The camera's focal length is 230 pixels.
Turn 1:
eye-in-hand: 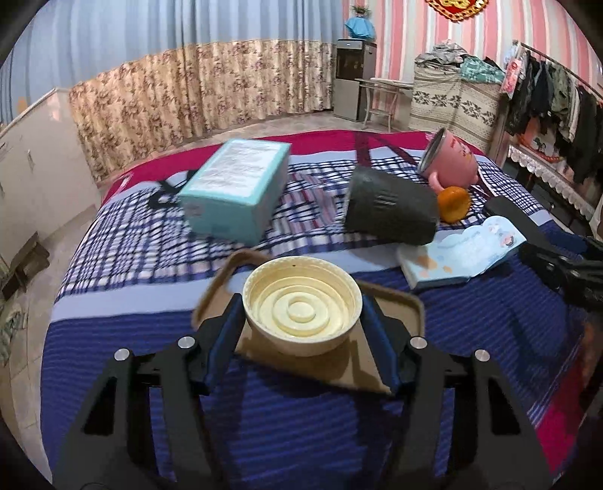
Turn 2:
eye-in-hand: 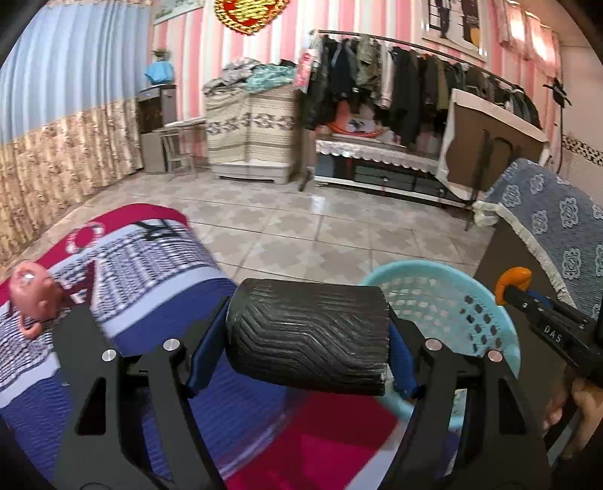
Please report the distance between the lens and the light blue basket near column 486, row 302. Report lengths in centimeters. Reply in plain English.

Roughly 25.9 cm from the viewpoint.

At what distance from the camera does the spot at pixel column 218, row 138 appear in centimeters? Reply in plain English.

It's 174.9 cm away.

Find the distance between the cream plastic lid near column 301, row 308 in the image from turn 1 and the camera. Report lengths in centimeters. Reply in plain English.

I'd estimate 11.1 cm.

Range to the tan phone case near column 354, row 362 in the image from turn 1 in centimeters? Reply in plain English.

12.2 cm from the camera.

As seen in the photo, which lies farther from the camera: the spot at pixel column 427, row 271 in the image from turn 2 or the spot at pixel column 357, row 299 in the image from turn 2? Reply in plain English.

Looks like the spot at pixel column 427, row 271 in the image from turn 2.

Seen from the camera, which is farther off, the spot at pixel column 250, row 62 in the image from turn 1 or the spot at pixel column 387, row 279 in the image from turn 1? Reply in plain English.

the spot at pixel column 250, row 62 in the image from turn 1

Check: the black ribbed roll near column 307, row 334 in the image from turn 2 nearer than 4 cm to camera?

No

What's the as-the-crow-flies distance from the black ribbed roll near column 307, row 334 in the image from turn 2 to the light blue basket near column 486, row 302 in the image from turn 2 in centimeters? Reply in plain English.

Estimated: 33.2 cm.

